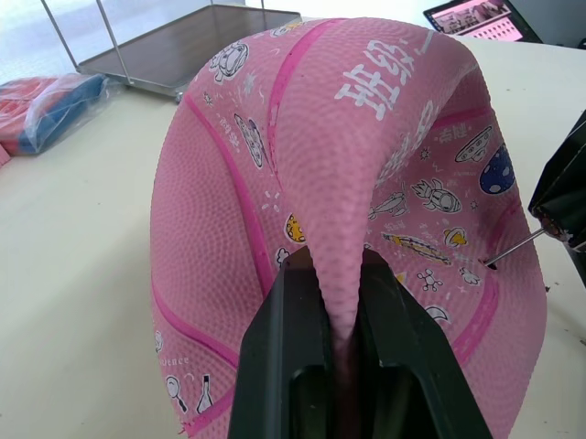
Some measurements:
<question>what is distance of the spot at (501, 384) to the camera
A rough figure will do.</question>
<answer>11 cm</answer>
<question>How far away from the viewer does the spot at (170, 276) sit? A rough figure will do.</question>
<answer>12 cm</answer>
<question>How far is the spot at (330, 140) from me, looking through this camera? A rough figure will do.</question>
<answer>7 cm</answer>
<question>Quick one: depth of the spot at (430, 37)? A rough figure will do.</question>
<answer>10 cm</answer>
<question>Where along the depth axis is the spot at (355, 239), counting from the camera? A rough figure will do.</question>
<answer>6 cm</answer>
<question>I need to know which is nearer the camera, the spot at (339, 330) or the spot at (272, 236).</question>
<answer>the spot at (339, 330)</answer>
